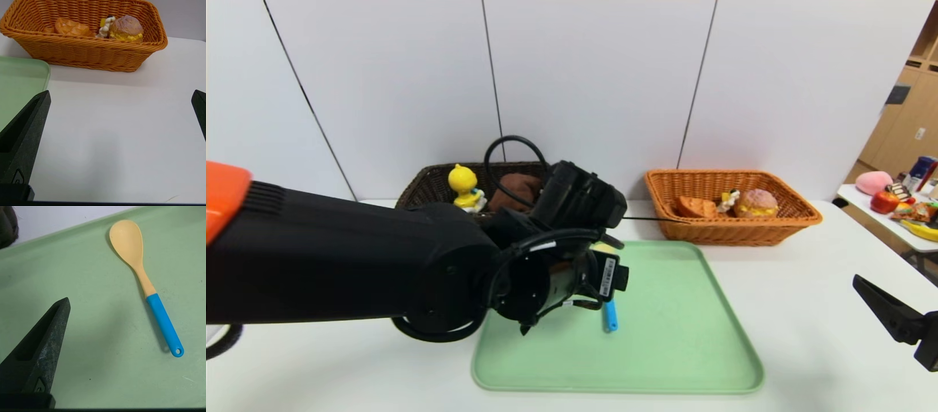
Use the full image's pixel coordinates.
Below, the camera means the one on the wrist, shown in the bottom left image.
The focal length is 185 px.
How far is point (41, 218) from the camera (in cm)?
24.7
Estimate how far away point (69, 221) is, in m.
0.25
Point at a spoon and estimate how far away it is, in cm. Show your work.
Position in the image: (146, 284)
Endpoints: (118, 221), (177, 357)
Apparent size = sqrt((177 - 118)^2 + (357 - 221)^2) = 148 px
Physical size: about 18.5 cm
Depth = focal length * physical size / apparent size = 185 * 18.5 / 148 = 23.1 cm
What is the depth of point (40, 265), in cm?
23.1
